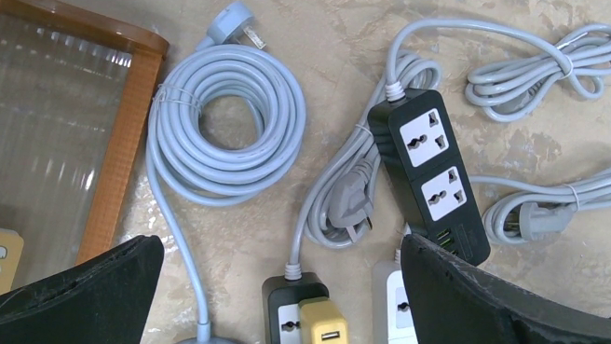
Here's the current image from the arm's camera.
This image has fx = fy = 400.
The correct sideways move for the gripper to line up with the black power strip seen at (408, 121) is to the right.
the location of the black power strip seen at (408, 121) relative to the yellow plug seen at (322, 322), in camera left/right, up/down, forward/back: 6 cm right, 14 cm up and 2 cm forward
